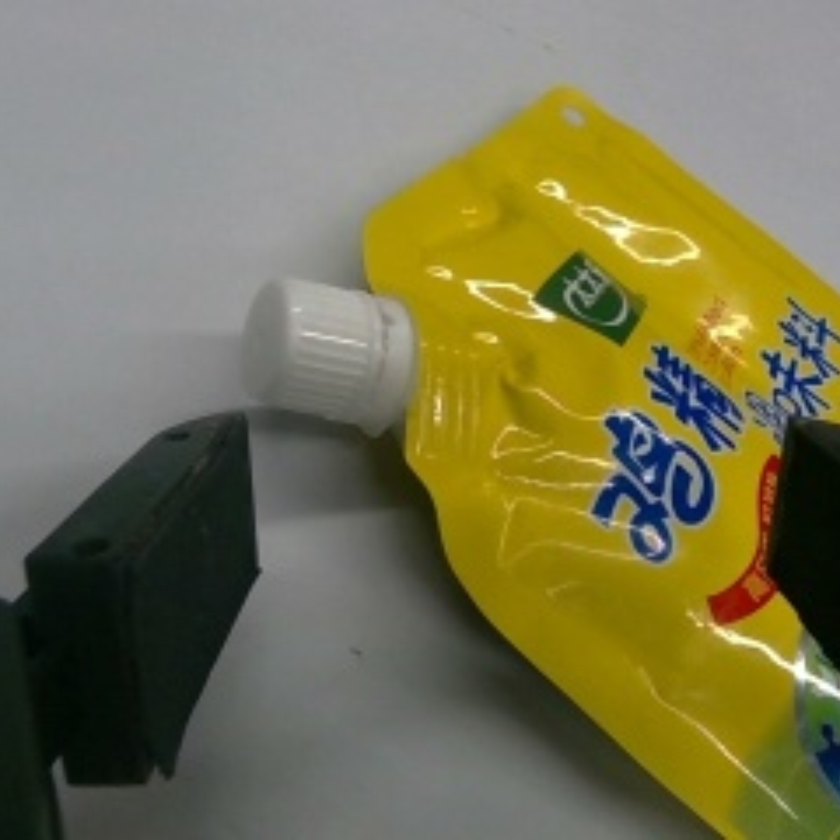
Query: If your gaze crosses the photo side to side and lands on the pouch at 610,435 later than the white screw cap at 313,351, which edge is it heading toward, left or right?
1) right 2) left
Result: 1
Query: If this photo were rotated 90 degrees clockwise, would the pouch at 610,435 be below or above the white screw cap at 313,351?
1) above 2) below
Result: 2
